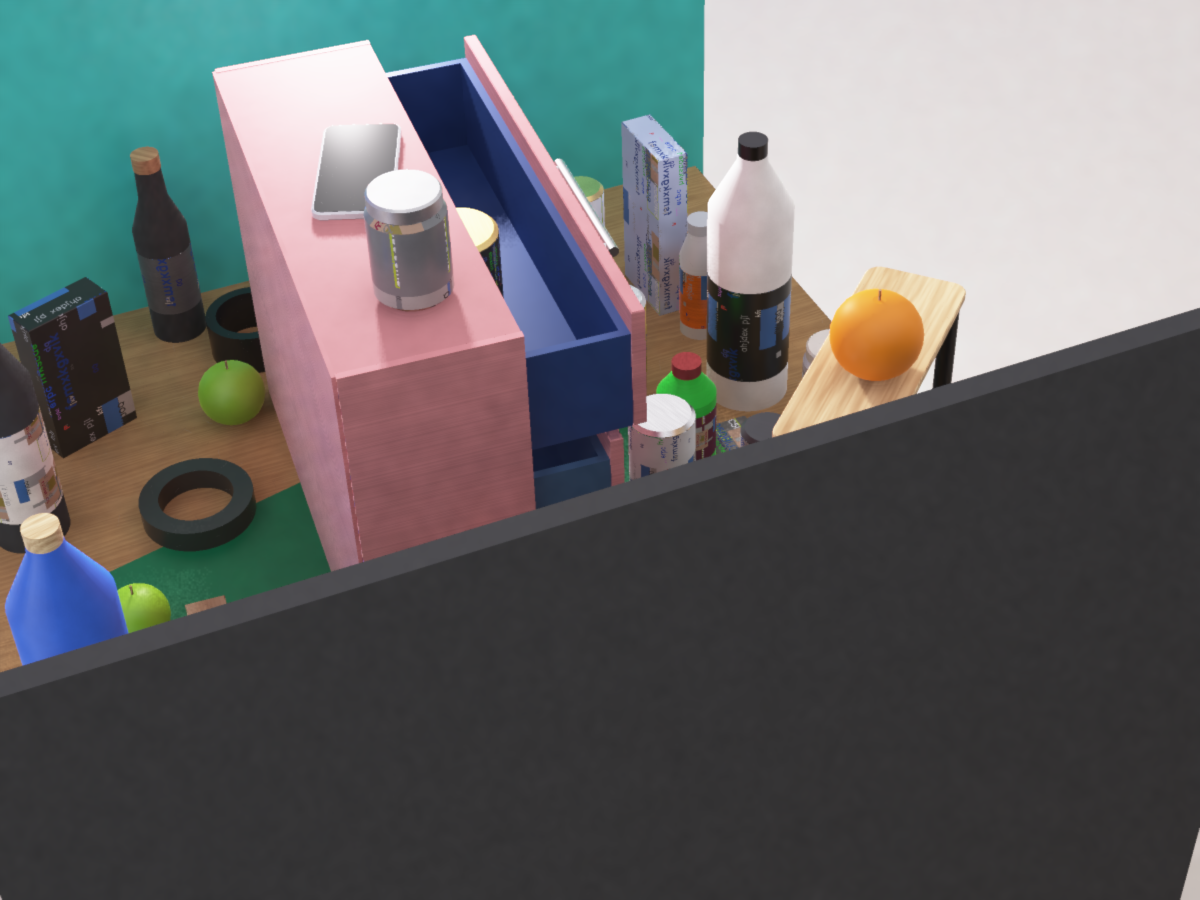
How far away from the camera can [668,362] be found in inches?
84.99

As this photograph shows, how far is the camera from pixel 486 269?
1.617m

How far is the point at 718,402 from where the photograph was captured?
210.0 centimetres

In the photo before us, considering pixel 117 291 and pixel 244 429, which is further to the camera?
pixel 117 291

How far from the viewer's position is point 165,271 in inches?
84.56

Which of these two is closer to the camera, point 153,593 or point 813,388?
point 813,388

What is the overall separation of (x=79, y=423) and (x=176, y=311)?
196 mm

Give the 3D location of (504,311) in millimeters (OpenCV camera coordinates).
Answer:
(-77, -112, 1571)

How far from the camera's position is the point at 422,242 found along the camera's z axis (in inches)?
60.15

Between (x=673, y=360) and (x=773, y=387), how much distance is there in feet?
0.555

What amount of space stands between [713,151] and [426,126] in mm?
1985

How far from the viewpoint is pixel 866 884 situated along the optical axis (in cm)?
161.6

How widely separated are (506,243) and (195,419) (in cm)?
45.3

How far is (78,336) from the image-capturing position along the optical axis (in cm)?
200.0

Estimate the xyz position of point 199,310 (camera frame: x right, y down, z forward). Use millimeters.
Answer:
(-454, -158, 2207)

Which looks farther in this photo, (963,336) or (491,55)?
(963,336)

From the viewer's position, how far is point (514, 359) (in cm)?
155.6
